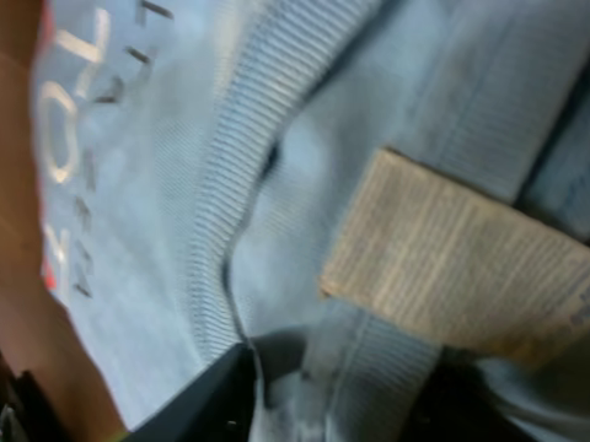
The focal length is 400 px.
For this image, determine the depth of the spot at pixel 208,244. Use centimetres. 10.4 cm
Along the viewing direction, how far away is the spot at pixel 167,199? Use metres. 0.114 m
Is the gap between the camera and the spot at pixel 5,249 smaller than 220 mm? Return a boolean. false
